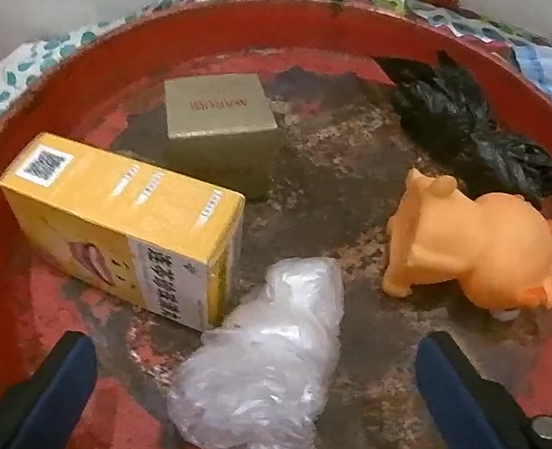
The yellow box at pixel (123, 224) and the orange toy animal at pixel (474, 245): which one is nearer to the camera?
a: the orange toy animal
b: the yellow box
b
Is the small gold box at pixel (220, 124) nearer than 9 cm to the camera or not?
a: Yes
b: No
b
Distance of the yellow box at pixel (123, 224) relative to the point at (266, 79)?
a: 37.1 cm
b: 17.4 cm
b
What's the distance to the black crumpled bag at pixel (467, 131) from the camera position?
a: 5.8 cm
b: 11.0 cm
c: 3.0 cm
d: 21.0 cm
d
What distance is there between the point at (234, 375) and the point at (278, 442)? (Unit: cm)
2.2 cm
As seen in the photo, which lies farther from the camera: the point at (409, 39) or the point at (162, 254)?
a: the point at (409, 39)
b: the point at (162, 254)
a
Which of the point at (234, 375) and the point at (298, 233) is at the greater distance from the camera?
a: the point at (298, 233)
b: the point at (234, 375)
a
